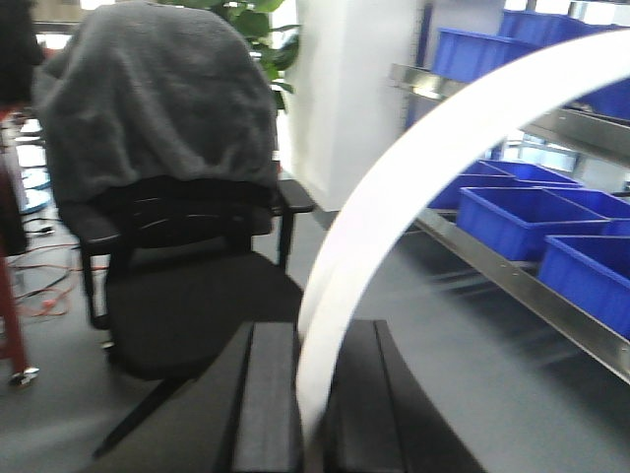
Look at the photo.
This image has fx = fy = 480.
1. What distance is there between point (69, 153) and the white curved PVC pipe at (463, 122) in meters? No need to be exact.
Roughly 1.3 m
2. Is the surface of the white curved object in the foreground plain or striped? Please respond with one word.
Plain
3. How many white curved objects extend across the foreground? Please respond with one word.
One
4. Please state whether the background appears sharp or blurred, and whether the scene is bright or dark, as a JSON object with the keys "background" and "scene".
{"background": "blurred", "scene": "bright"}
